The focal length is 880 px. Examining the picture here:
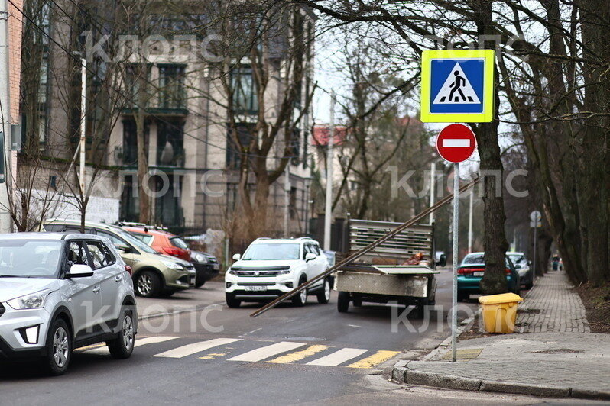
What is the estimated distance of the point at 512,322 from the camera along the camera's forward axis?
51.1 ft

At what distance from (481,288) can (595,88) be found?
4.84 meters

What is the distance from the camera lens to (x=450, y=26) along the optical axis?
1652 cm

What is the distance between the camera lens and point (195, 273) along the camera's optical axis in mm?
24672

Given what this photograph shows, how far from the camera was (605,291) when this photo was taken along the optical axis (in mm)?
24594

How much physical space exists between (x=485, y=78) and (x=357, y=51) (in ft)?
77.9

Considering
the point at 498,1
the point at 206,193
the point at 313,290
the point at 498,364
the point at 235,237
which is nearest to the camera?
the point at 498,364

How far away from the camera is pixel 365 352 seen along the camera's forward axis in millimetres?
13703

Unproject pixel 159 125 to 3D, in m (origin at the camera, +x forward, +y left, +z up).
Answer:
(53.03, 8.82, 4.70)

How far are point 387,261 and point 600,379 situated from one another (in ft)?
41.1

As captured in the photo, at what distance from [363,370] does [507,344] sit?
9.92ft

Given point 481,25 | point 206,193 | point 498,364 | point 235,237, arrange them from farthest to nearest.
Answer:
1. point 206,193
2. point 235,237
3. point 481,25
4. point 498,364

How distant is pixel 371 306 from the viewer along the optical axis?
23.3 m

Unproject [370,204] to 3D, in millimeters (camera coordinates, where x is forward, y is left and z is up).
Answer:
(64000, -4776, -140)

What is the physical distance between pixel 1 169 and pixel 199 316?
591 centimetres

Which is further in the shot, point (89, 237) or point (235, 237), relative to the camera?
point (235, 237)

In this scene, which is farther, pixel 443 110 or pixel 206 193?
pixel 206 193

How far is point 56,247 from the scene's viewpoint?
10.7 metres

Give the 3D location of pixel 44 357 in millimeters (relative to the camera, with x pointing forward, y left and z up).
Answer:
(9500, 2824, -1679)

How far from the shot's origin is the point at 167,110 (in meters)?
52.4

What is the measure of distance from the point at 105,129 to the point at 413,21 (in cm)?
1099

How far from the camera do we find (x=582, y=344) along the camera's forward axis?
13.0 meters

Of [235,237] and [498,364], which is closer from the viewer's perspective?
[498,364]
